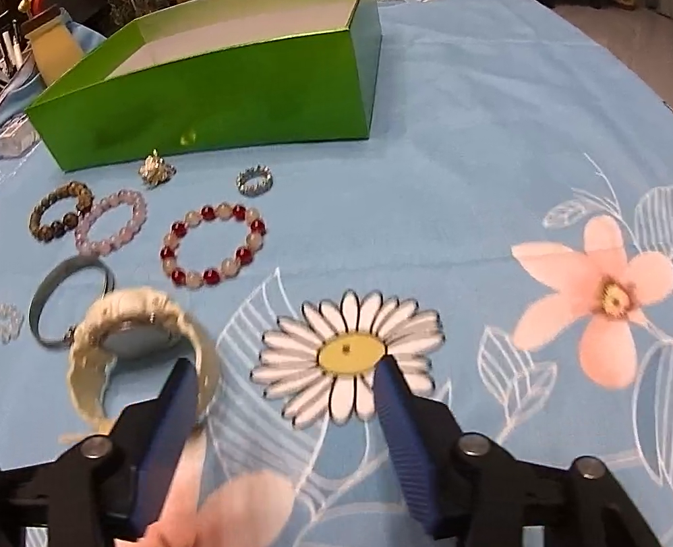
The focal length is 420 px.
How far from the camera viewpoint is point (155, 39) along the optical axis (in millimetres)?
388

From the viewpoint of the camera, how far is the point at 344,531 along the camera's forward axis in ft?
0.386

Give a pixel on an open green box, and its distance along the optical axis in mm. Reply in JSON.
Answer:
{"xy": [226, 98], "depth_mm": 234}

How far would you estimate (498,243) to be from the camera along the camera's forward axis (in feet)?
0.599

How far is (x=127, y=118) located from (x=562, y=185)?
0.283 meters

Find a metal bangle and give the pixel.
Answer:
(67, 301)

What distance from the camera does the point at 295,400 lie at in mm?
151

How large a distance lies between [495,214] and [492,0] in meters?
0.404

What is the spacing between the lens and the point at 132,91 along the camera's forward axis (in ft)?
0.766

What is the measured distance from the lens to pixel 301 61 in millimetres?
210

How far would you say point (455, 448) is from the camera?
7.9 centimetres

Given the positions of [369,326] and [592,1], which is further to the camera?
[592,1]

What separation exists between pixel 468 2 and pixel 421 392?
48.3 centimetres

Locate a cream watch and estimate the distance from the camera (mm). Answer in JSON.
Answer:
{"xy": [138, 341], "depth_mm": 155}

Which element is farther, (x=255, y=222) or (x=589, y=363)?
(x=255, y=222)

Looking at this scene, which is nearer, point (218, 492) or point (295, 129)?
point (218, 492)

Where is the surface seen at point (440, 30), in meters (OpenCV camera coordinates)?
(0.112, -0.242, 0.358)

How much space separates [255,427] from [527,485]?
0.338 ft

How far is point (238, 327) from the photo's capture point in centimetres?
17.6

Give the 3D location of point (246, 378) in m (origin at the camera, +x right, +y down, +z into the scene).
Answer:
(-0.035, 0.042, 0.160)
